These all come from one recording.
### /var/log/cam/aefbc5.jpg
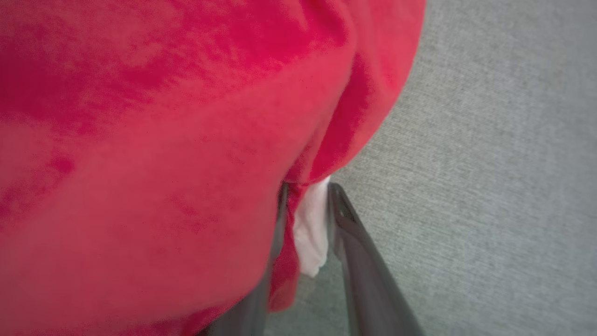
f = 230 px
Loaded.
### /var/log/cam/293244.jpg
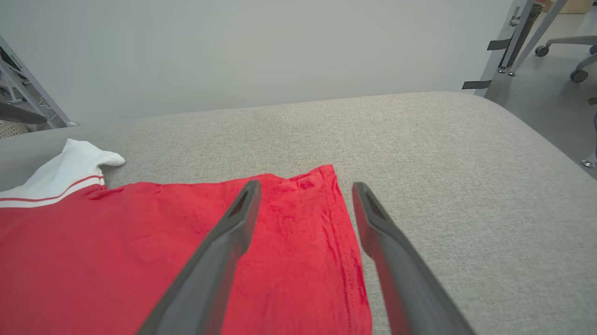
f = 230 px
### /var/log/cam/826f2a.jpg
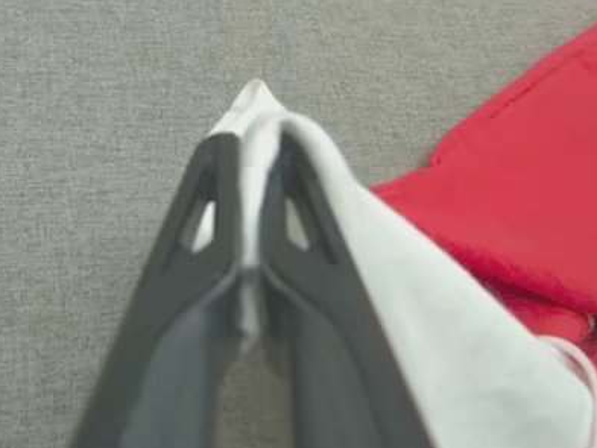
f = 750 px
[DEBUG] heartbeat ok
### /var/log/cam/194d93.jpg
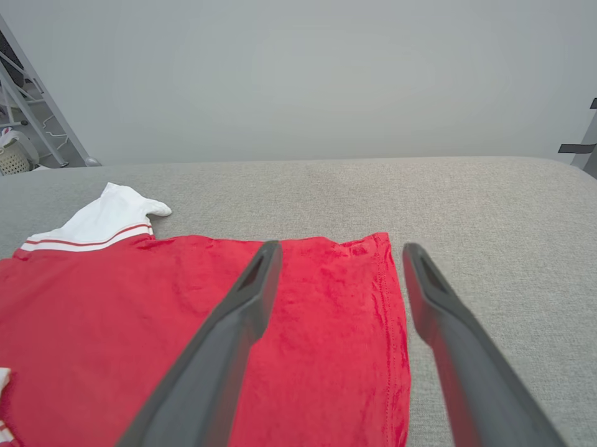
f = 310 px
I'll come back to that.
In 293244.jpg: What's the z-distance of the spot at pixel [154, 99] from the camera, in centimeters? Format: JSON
{"estimate_cm": 58.4}

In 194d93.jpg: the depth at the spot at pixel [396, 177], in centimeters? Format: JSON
{"estimate_cm": 38.2}

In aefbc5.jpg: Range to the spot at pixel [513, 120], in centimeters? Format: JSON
{"estimate_cm": 10.1}

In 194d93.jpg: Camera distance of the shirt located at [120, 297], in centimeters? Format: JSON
{"estimate_cm": 28.6}

